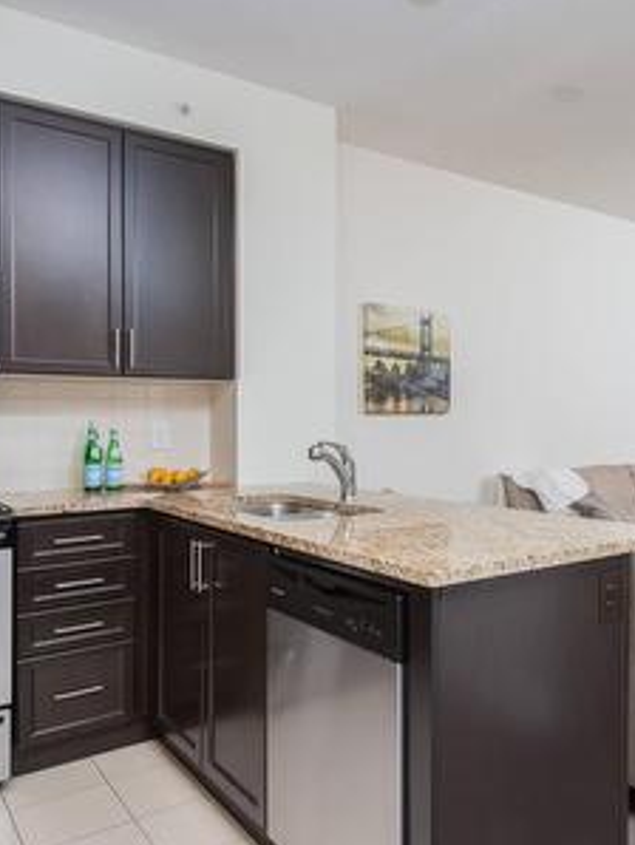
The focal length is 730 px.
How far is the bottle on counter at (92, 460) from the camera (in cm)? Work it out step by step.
Edge pixels: (93, 423), (91, 491)
Real size ≈ 28.7 cm
Size in the image = √((93 − 91)² + (491 − 423)²) = 68 px
Distance = focal length × real size / size in the image = 730 × 28.7 / 68 = 308.1 cm
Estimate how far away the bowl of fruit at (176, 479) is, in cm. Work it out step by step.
Edge pixels: (145, 477), (205, 478)
Real size ≈ 26.4 cm
Size in the image = √((205 − 145)² + (478 − 477)²) = 60 px
Distance = focal length × real size / size in the image = 730 × 26.4 / 60 = 321.2 cm
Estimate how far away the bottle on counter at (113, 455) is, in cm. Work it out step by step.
Edge pixels: (113, 428), (113, 489)
Real size ≈ 26.3 cm
Size in the image = 489 − 428 = 61 px
Distance = focal length × real size / size in the image = 730 × 26.3 / 61 = 314.7 cm
